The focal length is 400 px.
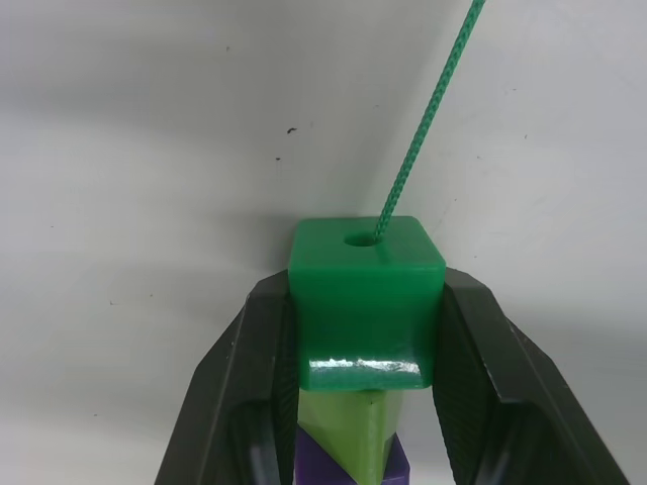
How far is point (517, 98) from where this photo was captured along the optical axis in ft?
0.275

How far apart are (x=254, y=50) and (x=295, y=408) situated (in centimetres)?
7.3

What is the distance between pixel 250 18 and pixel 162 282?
0.225 feet

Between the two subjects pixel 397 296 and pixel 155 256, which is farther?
pixel 155 256

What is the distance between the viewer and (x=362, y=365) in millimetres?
81

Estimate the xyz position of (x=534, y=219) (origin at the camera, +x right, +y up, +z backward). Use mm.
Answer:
(51, 5, -96)

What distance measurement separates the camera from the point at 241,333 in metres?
0.068

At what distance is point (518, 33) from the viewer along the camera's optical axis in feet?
0.256

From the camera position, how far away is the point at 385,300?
76 millimetres

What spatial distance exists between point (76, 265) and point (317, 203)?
0.222 feet

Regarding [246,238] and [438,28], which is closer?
[438,28]

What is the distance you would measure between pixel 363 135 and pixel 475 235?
0.123 ft

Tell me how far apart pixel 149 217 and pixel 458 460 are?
8.6 cm

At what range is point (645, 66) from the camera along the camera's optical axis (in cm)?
8.1

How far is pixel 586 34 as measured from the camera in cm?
7.9

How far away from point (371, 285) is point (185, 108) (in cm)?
5.5

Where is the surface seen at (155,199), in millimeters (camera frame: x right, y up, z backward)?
(-41, 10, -96)

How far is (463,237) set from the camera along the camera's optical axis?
0.321 feet

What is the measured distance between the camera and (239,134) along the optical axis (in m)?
0.089

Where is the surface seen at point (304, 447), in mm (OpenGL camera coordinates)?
(-5, -54, -102)

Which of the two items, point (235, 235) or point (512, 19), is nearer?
point (512, 19)
